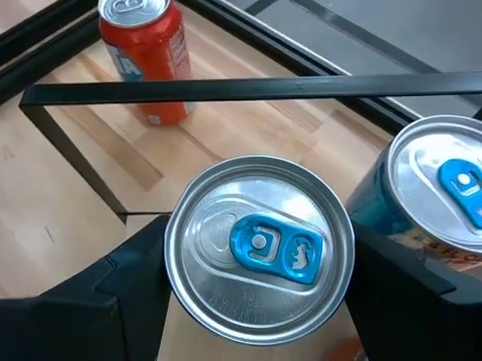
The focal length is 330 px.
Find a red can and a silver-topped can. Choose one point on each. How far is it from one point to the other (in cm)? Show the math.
Red can: pixel (140, 23), depth ≈ 23.8 cm
Silver-topped can: pixel (258, 250), depth ≈ 8.8 cm
Offset in the image plane ≈ 15.2 cm
Depth offset = 23.8 - 8.8 = 15.0 cm
Distance = √(offset in the image plane² + depth offset²) = √(15.2² + 15.0²) = 21.4 cm
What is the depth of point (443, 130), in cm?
11.8
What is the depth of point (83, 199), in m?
0.308
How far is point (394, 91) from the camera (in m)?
0.127
